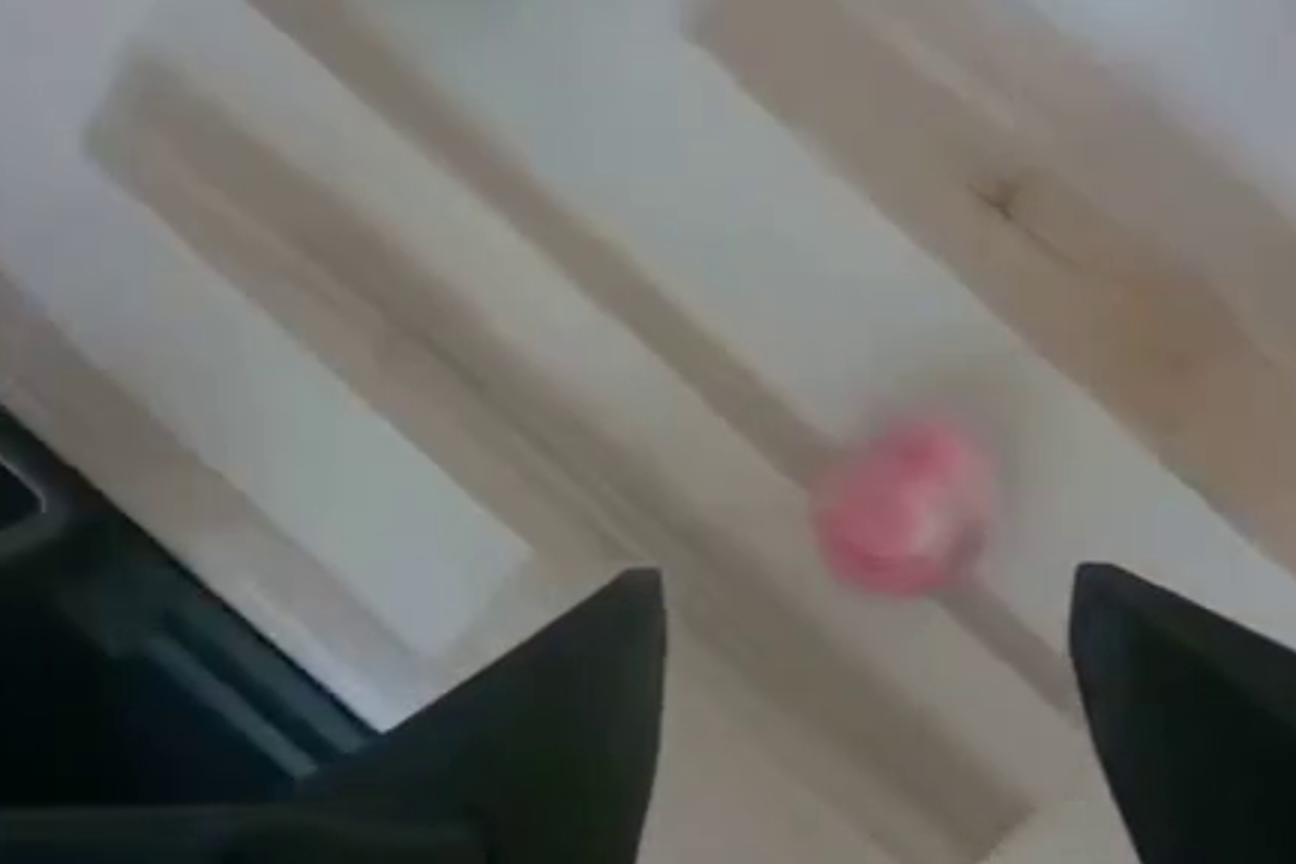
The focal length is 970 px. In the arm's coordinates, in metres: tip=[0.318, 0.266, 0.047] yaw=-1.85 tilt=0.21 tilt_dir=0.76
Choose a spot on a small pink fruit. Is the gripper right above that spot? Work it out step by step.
Small pink fruit: pixel (904, 502)
Going straight down, the gripper lands at: (899, 463)
Error right in the image ≈ 0.001 m
Error up in the image ≈ -0.006 m
Image right, in the arm's axes = (cos(yaw), sin(yaw)) = (cos(-1.85), sin(-1.85)) = (-0.276, -0.961)
Image up, in the arm's axes = (-sin(yaw), cos(yaw)) = (0.961, -0.276)
Move = error right · image right + error up · image up = 0.001 · (-0.276, -0.961) + (-0.006) · (0.961, -0.276) = (-0.006, 0.001) m
Target = tip + move = (0.318, 0.266) + (-0.006, 0.001) = (0.312, 0.267) m
Length of the move = √((-0.006)² + 0.001²) = 0.006 m
Lined up (within 0.02 m)? 0.006 < 0.02, so yes
